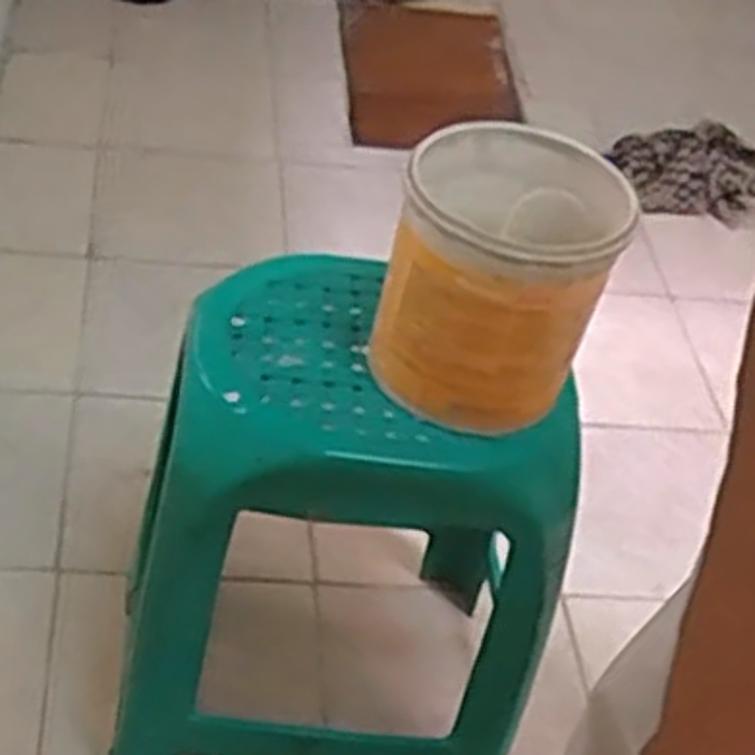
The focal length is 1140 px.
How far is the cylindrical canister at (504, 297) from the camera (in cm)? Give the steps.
Opposite edges: (534, 126), (458, 431)
Physical size ≈ 22.7 cm
Apparent size = √((534 − 458)² + (431 − 126)²) = 314 px
Depth = focal length × physical size / apparent size = 1140 × 22.7 / 314 = 82.4 cm
